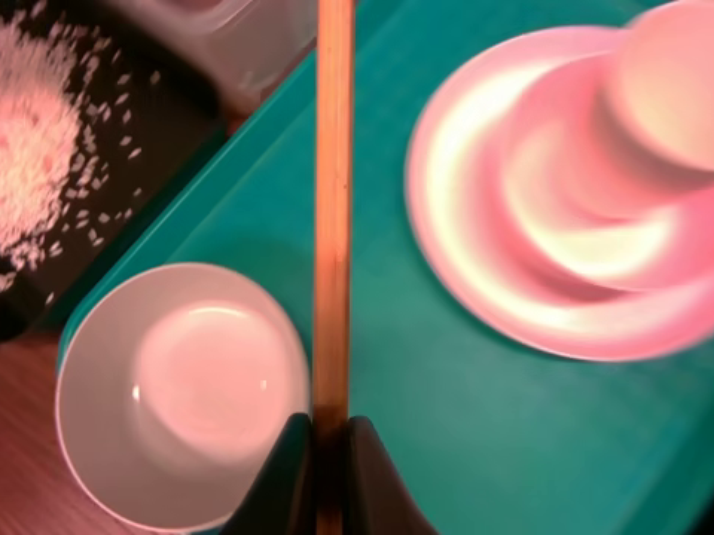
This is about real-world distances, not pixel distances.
The point at (287,394) and the point at (554,150) sit about 19.1 centimeters from each other.
From the point at (693,393) to the point at (17,452) it is 36.5 centimeters.
Between the point at (554,150) and the point at (687,89), the object deeper in the scene is the point at (554,150).
The real-world distance between the point at (687,89) and the point at (690,369) is approximately 14.5 centimeters.
The camera is separated from the point at (690,369) by 25.6 centimeters.
The estimated depth of the point at (95,335) from the camera is 22.8 centimeters.
The camera's distance to the point at (693,393) comes out to 25.3 centimeters.
From the viewpoint of this photo, the point at (287,394) is 25.0 centimeters away.
